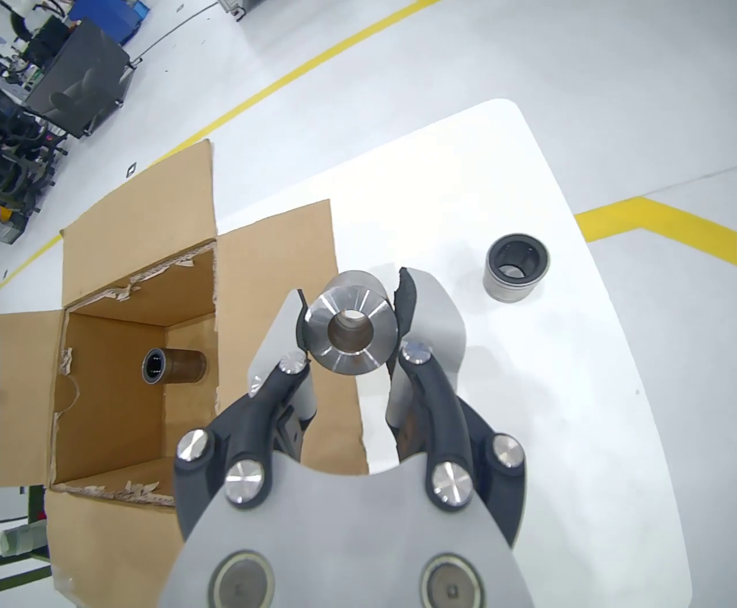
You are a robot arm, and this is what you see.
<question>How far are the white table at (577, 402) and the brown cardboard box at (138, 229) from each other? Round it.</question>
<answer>approx 50 cm</answer>
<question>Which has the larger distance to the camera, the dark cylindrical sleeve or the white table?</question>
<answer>Looks like the dark cylindrical sleeve.</answer>
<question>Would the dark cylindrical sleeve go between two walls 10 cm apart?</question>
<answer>Yep.</answer>
